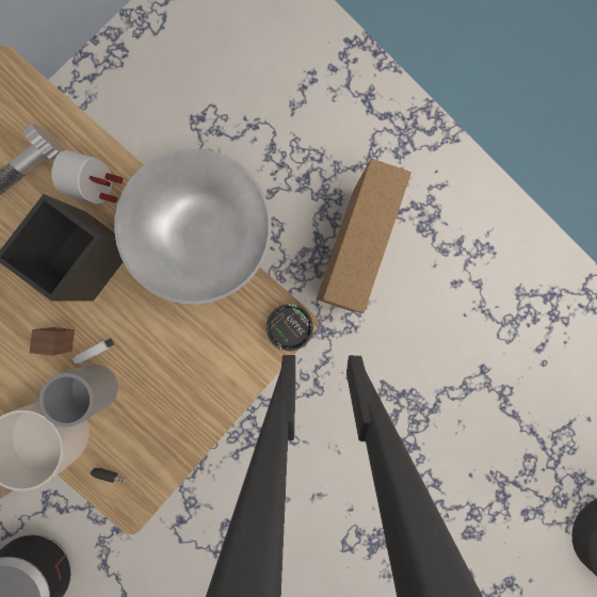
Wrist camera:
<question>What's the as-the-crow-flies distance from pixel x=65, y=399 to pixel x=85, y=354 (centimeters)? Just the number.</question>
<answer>5.0</answer>
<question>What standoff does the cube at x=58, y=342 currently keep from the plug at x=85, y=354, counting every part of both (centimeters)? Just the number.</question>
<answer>0.8</answer>
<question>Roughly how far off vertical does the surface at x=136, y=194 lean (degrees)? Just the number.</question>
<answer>16</answer>
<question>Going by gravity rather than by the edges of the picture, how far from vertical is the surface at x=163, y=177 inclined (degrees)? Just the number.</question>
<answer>25</answer>
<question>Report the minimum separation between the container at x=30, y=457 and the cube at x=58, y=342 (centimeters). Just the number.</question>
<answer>5.3</answer>
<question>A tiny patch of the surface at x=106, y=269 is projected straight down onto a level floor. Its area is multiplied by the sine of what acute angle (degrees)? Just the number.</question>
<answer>0</answer>
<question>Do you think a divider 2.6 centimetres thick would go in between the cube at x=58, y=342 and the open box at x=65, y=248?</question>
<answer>yes</answer>
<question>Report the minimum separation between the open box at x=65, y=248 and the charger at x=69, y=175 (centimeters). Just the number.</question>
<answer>0.9</answer>
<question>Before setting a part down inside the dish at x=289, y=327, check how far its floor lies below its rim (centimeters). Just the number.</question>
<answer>0.8</answer>
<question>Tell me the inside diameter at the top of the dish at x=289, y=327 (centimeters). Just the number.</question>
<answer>4.7</answer>
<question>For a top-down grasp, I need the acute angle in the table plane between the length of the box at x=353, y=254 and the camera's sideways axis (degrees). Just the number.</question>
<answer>71</answer>
